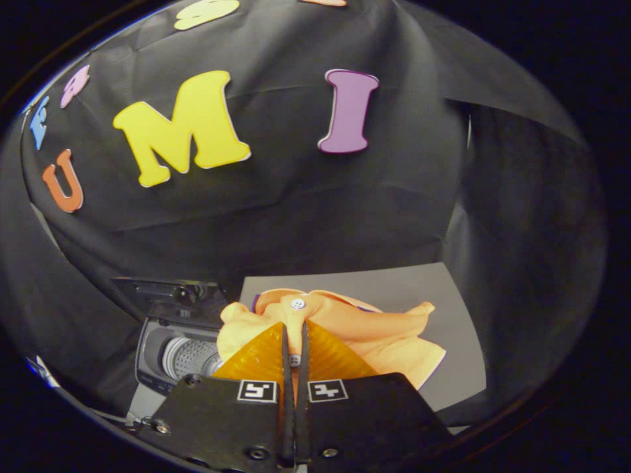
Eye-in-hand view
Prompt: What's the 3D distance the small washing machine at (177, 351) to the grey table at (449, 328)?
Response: around 26.7 inches

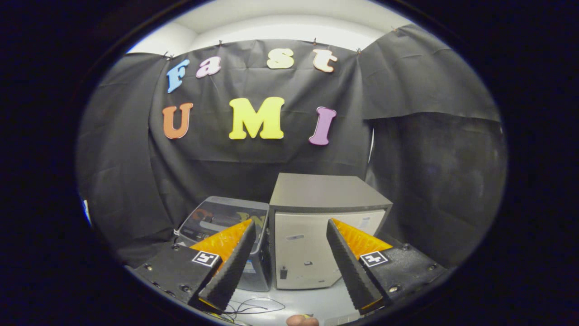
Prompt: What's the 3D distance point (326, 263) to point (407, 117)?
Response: around 35.4 inches

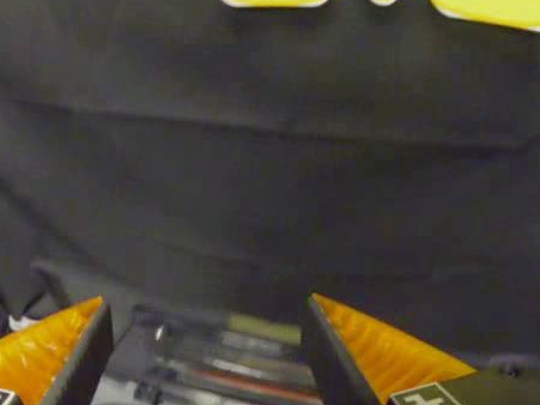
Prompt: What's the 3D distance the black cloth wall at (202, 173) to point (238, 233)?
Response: around 5.6 inches

